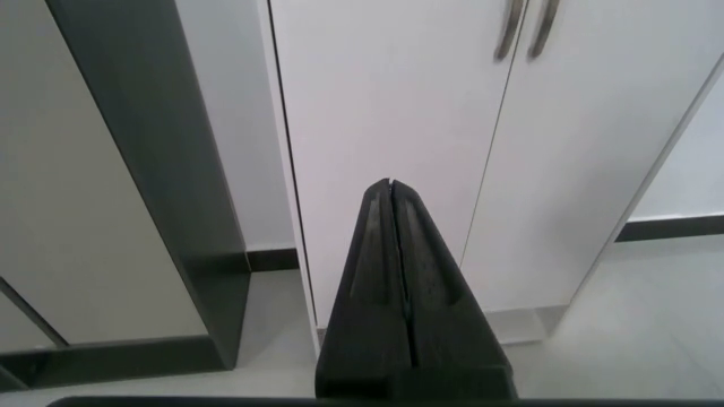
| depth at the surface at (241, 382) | 26 inches. |
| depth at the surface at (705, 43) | 14 inches. |
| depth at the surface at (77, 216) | 16 inches. |
